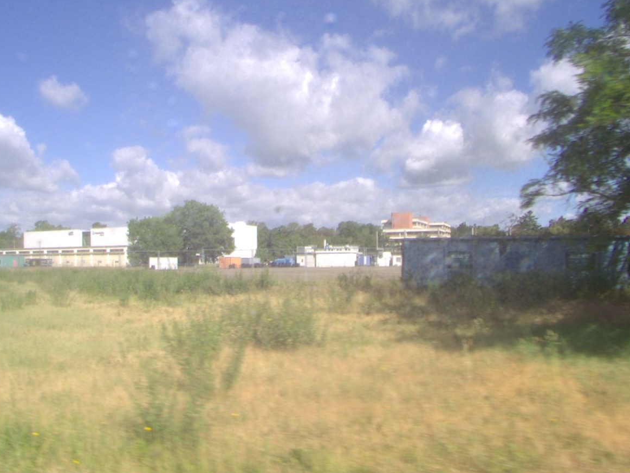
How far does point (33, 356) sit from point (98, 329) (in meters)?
3.25

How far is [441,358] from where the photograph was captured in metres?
7.53

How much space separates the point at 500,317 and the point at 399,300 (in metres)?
3.89

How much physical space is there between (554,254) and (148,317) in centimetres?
1113

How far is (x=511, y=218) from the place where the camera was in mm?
17102

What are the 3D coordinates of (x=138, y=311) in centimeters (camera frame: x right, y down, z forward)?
(-500, 204, 1446)

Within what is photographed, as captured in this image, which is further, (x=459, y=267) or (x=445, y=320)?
(x=459, y=267)

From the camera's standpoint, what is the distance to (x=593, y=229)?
12.1 meters

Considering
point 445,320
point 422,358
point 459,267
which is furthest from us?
point 459,267

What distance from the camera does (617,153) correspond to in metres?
10.9

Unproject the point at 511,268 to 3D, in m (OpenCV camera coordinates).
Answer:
(5.45, 0.89, 16.01)

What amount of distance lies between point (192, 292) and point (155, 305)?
209 cm

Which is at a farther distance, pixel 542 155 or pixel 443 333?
pixel 542 155

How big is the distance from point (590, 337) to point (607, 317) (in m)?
2.31

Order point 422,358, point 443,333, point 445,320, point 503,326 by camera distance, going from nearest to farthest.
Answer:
point 422,358 < point 443,333 < point 503,326 < point 445,320

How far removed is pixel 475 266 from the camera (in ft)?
53.4

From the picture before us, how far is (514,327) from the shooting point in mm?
9100

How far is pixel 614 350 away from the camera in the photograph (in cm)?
754

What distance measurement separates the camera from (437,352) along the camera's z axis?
26.4 ft

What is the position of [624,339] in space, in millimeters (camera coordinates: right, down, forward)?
(4205, 1384, 8013)

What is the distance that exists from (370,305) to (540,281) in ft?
13.1

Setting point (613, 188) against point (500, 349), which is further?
point (613, 188)

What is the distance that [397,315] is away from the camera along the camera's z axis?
12.0 metres
